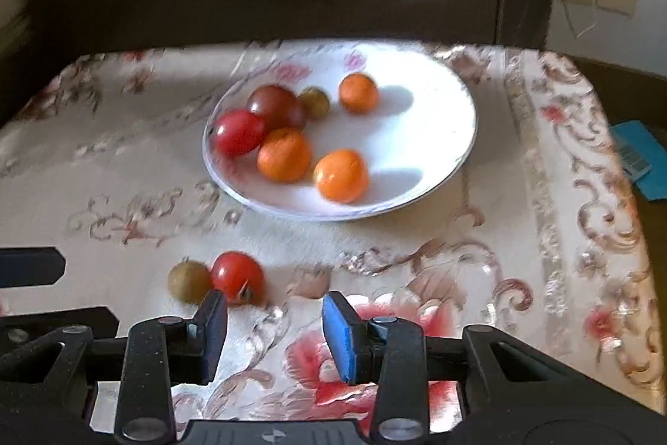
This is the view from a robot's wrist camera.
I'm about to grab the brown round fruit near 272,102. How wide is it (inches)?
About 1.5 inches.

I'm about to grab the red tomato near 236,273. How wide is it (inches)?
About 1.1 inches.

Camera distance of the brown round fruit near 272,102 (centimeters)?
About 29.1 centimeters.

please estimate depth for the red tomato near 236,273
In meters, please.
About 0.231 meters.

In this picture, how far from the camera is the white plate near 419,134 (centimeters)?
About 29.0 centimeters.

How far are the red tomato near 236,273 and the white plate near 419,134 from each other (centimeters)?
About 15.8 centimeters.

